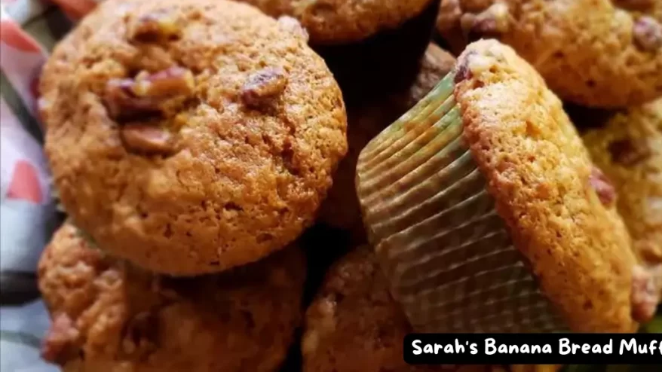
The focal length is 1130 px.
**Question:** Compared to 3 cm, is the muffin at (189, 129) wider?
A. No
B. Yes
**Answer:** B

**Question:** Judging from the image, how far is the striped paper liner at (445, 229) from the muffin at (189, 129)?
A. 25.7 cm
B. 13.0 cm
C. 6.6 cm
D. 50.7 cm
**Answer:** C

